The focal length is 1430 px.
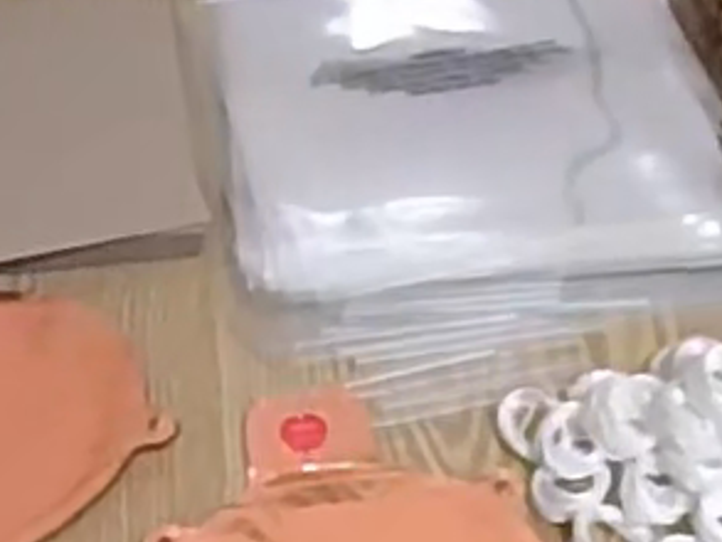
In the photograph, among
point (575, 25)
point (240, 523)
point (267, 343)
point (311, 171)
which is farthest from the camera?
point (575, 25)

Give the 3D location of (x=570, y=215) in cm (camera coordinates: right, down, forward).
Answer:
(8.3, -2.2, 56.3)

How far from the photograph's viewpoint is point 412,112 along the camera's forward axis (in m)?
0.606

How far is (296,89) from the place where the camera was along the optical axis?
24.19 inches

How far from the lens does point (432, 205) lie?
568 millimetres

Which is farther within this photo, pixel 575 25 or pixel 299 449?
pixel 575 25

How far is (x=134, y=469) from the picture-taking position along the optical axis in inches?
18.43

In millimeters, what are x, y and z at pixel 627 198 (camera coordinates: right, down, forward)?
(107, -29, 567)

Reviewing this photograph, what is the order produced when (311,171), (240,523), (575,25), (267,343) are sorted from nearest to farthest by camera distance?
1. (240,523)
2. (267,343)
3. (311,171)
4. (575,25)

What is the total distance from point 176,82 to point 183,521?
228mm

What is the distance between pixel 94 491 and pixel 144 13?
0.895 ft

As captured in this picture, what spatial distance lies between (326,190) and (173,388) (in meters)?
0.113

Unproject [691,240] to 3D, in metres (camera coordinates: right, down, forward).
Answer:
(0.129, -0.012, 0.550)

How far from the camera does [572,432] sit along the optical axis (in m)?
0.474

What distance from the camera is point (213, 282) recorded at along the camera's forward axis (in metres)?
0.538

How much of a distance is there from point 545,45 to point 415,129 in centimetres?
8.6

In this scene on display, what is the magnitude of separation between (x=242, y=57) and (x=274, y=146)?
61 mm

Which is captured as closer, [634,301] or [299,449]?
[299,449]

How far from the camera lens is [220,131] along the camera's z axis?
23.34 inches

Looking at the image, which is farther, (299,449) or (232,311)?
(232,311)

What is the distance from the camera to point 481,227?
1.832 feet

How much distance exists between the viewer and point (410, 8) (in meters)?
0.661

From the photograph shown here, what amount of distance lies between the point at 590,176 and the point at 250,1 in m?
0.192
